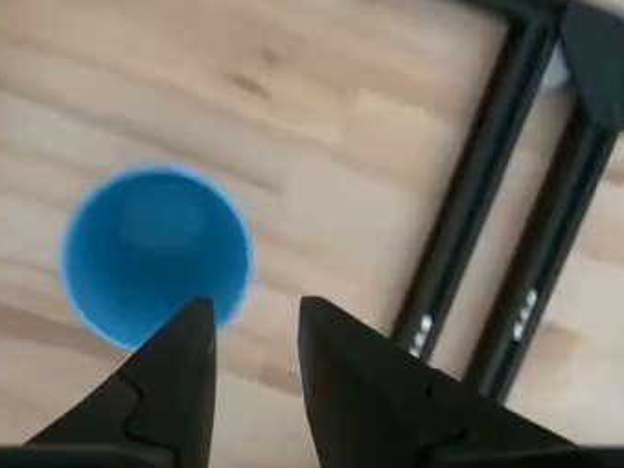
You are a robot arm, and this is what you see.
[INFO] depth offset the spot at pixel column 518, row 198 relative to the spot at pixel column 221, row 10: 2.1in
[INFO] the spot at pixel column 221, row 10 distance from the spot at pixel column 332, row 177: 4.5in
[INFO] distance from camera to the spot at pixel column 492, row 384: 15.0in
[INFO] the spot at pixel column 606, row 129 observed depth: 14.9in
